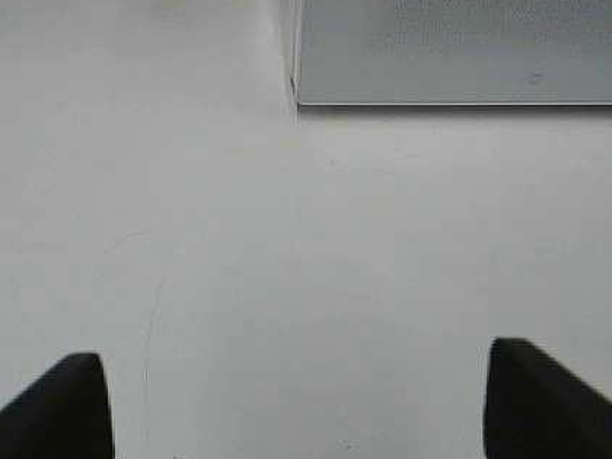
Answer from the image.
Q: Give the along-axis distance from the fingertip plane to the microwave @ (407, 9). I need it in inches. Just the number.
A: 16
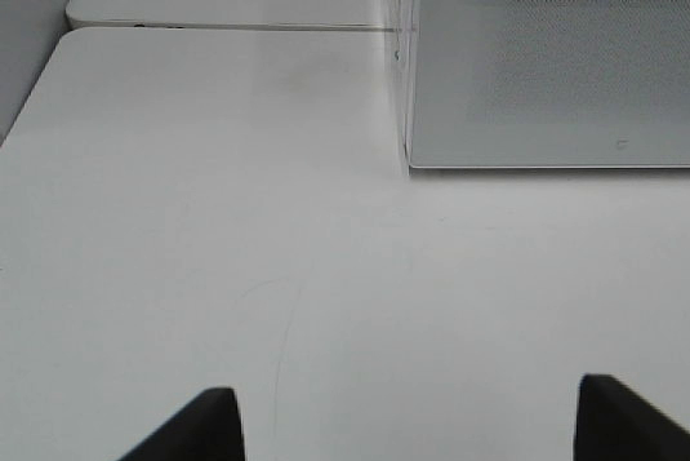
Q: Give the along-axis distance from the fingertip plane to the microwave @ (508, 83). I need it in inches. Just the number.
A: 16
